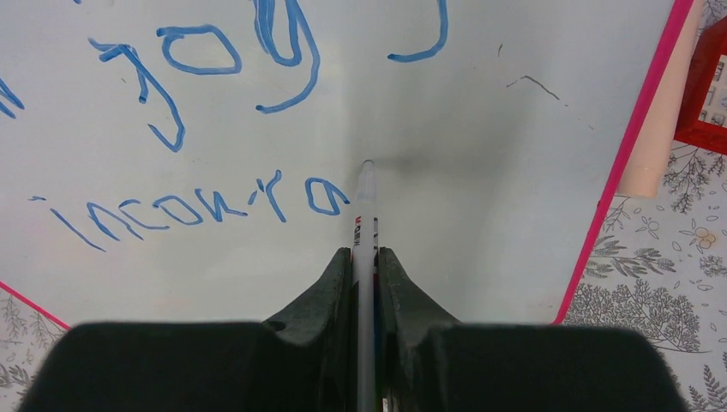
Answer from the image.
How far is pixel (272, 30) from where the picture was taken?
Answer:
14.0 centimetres
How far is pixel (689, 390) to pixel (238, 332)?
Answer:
40.7 centimetres
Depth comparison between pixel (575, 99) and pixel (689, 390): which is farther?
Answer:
pixel (689, 390)
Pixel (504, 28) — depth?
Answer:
13.4 centimetres
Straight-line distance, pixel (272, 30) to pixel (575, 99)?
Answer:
12.5 centimetres
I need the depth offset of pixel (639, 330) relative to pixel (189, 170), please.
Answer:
11.5 centimetres
